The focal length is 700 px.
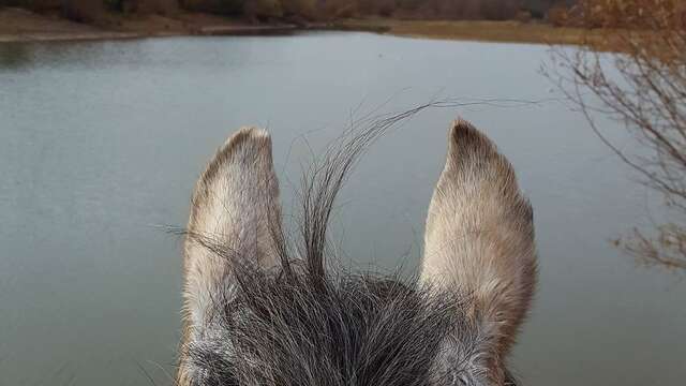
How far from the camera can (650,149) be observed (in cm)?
866

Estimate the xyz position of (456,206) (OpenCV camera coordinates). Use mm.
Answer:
(207, 25, 1280)

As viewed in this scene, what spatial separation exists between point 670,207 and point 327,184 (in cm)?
619

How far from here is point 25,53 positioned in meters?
19.6

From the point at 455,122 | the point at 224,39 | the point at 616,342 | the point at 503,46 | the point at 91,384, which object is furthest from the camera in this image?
the point at 224,39

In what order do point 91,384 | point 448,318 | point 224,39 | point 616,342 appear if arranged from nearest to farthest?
point 448,318, point 91,384, point 616,342, point 224,39

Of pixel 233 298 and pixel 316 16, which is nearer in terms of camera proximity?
pixel 233 298

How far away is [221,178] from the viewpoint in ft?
4.21

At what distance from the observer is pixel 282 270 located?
1.12 meters

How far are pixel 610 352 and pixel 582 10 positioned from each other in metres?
2.87

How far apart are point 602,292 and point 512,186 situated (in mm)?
5767

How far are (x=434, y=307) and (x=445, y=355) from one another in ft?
0.30

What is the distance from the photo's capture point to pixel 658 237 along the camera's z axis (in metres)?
6.84

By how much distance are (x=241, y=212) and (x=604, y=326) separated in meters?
5.62

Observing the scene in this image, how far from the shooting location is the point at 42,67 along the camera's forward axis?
52.8 ft

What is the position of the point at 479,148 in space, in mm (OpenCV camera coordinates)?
(251, -82, 1282)

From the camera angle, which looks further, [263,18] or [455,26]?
[263,18]

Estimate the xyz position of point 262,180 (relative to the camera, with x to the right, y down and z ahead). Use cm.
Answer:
(-15, -2, 128)

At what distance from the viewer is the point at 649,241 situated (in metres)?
6.84

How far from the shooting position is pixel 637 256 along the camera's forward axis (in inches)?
271

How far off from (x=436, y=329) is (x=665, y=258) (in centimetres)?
623

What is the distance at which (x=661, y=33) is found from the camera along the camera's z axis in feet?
16.6

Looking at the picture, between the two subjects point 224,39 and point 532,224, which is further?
point 224,39
